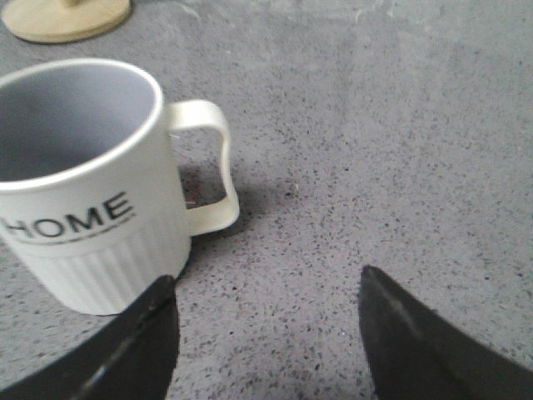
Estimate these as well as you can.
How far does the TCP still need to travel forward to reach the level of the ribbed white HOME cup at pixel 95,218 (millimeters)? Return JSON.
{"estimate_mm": 40}
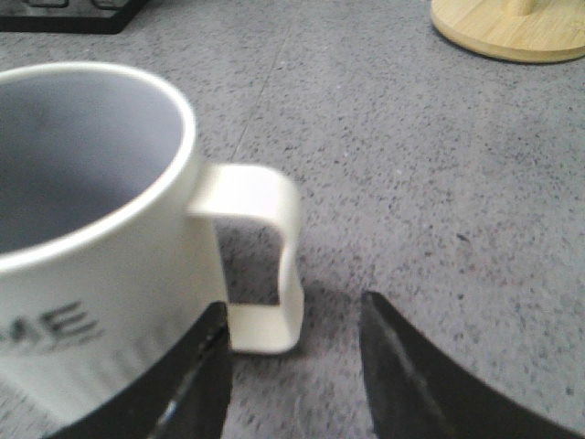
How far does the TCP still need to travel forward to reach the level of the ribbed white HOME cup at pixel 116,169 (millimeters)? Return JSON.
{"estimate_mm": 39}
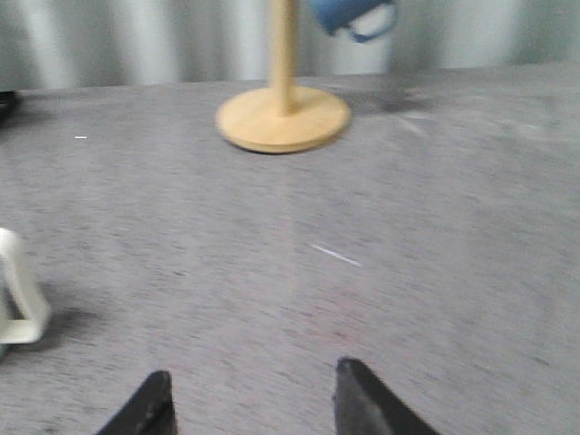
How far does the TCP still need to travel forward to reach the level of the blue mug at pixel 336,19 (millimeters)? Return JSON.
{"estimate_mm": 386}
